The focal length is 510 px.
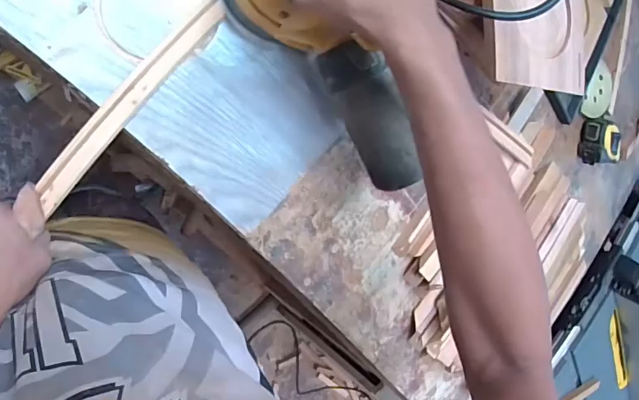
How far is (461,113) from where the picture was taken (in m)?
0.310

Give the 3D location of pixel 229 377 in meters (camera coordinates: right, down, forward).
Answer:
(-0.057, 0.115, 0.310)

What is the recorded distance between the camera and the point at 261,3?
1.301ft

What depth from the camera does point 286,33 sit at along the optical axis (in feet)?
1.385

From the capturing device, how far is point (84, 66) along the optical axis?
0.392 m

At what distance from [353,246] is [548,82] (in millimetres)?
290

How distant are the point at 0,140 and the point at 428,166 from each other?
110.5 centimetres

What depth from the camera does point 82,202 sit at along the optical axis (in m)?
0.600

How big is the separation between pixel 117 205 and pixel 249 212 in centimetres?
23.9

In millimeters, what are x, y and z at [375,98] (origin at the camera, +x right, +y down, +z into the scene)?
(49, -86, 421)

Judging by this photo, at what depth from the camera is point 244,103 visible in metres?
0.473

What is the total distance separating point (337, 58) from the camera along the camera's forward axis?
419 mm

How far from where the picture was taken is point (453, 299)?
1.135ft

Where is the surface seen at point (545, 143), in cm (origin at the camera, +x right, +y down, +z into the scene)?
(31.7, -9.2, 65.6)

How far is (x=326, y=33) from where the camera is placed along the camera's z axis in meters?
0.414
